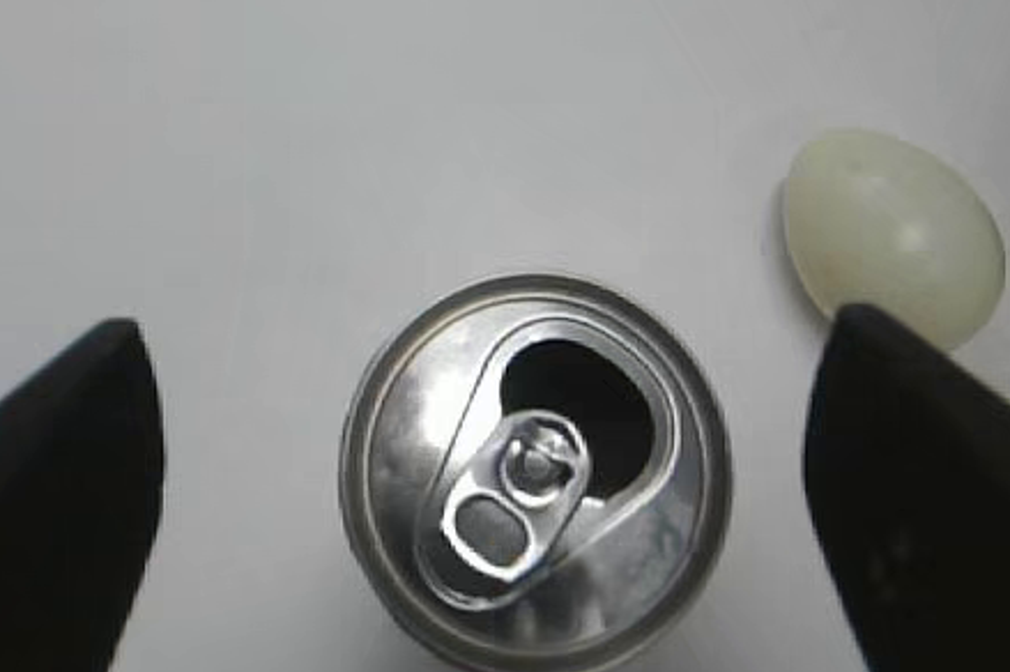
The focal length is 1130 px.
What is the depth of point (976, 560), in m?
0.088
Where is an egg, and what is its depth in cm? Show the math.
Location: (891, 231)
Edges: (783, 205), (1003, 266)
Apparent span = √((1003 − 783)² + (266 − 205)²) = 228 px
Physical span ≈ 4.8 cm
Distance = focal length × physical span / apparent span = 1130 × 4.8 / 228 = 23.8 cm
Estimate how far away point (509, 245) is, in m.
0.268
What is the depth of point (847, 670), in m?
0.239
